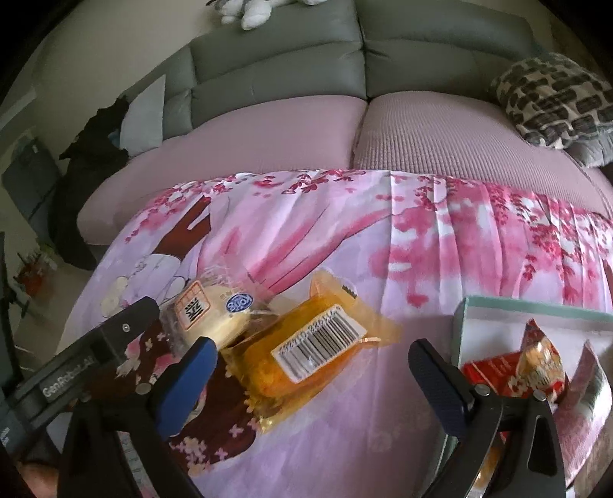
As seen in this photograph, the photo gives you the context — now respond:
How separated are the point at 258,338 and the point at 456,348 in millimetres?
124

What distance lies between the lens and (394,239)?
203 mm

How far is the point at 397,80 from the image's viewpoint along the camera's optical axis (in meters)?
0.550

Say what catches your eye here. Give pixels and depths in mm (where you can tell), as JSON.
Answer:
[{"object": "teal-rimmed white box", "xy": [536, 310]}, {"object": "orange packet", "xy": [306, 349], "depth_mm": 122}, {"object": "red packet", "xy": [513, 367]}, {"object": "patterned cushion", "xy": [552, 100]}, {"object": "pink cartoon cloth", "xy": [329, 238], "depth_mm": 222}, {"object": "pale bun", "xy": [215, 318], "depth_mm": 143}]

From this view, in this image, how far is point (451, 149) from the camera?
28.7cm

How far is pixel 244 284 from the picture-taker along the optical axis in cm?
16.4

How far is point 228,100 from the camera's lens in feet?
2.380

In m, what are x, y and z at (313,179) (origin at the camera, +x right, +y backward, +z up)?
(0.004, -0.289, 0.118)

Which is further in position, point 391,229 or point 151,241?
point 151,241

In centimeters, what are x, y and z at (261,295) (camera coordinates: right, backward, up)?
(-3.6, -16.7, -1.8)

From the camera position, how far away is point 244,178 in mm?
332

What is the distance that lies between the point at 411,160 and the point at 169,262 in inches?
13.92

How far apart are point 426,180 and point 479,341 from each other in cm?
20.5

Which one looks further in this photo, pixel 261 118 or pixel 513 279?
pixel 261 118

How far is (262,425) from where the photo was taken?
0.136 meters

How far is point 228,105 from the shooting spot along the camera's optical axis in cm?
73.7

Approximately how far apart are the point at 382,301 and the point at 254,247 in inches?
5.27
